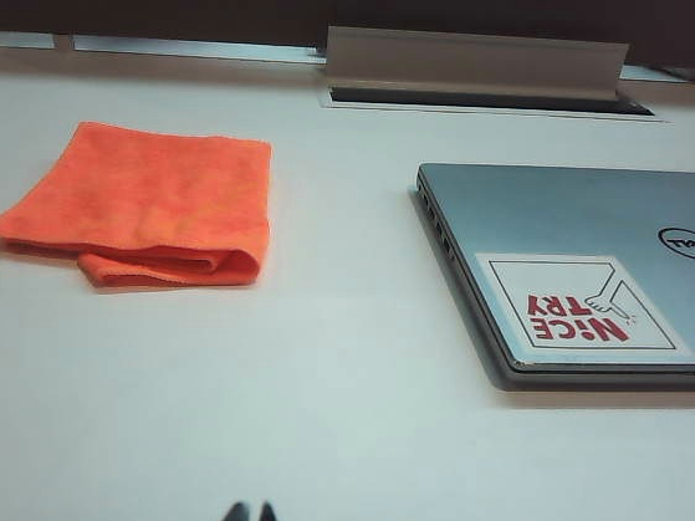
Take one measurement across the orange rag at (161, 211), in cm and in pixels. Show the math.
Physical size ≈ 16.5 cm
Edge pixels: (22, 196), (268, 223)
Size in the image = sqrt((268 - 22)^2 + (223 - 196)^2) = 247 px
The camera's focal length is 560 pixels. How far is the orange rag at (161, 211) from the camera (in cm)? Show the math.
Depth = focal length * physical size / size in the image = 560 * 16.5 / 247 = 37.4 cm
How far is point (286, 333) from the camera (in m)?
0.31
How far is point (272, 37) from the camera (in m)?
0.69
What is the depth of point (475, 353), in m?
0.31
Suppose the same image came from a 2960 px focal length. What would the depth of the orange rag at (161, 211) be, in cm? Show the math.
Depth = focal length * physical size / size in the image = 2960 * 16.5 / 247 = 197.7 cm
